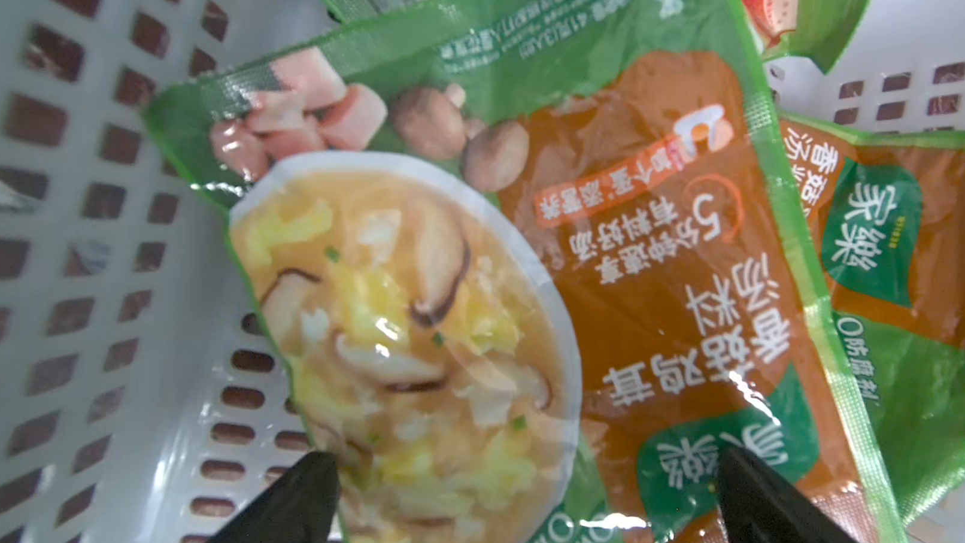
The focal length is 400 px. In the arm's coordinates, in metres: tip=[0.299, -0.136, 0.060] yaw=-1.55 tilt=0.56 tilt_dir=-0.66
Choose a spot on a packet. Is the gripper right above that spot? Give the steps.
Packet: pixel (537, 278)
Going straight down, the gripper lands at: (527, 466)
Error right in the image ≈ 0.000 m
Error up in the image ≈ 0.042 m
Image right, in the arm's axes = (cos(yaw), sin(yaw)) = (cos(-1.55), sin(-1.55)) = (0.021, -1.000)
Image up, in the arm's axes = (-sin(yaw), cos(yaw)) = (1.000, 0.021)
Move = error right × image right + error up × image up = 0.000 × (0.021, -1.000) + 0.042 × (1.000, 0.021) = (0.042, 0.001) m
New position = tip + move = (0.299, -0.136) + (0.042, 0.001) = (0.341, -0.135) m
Length of the move = √(0.042² + 0.001²) = 0.042 m
Lined up (within 0.02 m)? 0.042 ≥ 0.02, so no
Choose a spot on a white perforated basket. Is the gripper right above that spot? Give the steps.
White perforated basket: pixel (126, 427)
Going straight down, the gripper lands at: (527, 466)
Error right in the image ≈ -0.089 m
Error up in the image ≈ 0.009 m
Image right, in the arm's axes = (cos(yaw), sin(yaw)) = (cos(-1.55), sin(-1.55)) = (0.021, -1.000)
Image up, in the arm's axes = (-sin(yaw), cos(yaw)) = (1.000, 0.021)
Move = error right × image right + error up × image up = -0.089 × (0.021, -1.000) + 0.009 × (1.000, 0.021) = (0.007, 0.089) m
New position = tip + move = (0.299, -0.136) + (0.007, 0.089) = (0.306, -0.047) m
Length of the move = √(0.007² + 0.089²) = 0.089 m
Lined up (within 0.02 m)? 0.089 ≥ 0.02, so no
